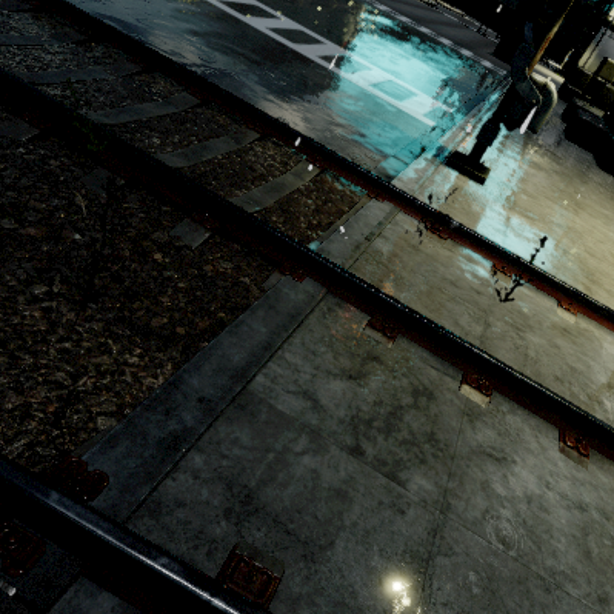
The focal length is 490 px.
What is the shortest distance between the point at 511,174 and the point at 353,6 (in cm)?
1713

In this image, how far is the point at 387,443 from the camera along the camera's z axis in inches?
115

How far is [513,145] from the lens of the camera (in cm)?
1047

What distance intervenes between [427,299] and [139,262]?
230 centimetres

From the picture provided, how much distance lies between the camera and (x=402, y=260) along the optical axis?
458 cm

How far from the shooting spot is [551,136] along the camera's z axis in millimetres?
13632

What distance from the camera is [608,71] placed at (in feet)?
74.5

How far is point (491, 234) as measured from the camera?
232 inches

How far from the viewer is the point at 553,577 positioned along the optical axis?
8.59 ft

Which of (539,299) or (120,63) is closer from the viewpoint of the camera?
(539,299)

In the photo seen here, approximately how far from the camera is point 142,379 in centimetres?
286

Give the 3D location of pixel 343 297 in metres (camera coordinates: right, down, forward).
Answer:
(0.30, -0.08, 3.77)

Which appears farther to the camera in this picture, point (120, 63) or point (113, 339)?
point (120, 63)

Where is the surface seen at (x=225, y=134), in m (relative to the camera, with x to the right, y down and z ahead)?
(-0.88, -1.92, 5.43)

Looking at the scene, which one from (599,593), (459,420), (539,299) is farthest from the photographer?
(539,299)

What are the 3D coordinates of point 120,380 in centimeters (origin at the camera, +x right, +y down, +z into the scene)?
(-95, 37, 280)

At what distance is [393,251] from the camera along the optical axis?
4.65 metres

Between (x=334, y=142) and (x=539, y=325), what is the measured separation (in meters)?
4.06

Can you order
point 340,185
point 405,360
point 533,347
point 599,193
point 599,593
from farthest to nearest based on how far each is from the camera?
point 599,193 > point 340,185 > point 533,347 > point 405,360 > point 599,593

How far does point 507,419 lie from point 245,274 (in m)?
2.14

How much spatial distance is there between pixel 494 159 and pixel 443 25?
3491 cm

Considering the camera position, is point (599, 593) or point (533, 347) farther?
point (533, 347)

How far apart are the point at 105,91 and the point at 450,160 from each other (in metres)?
4.78
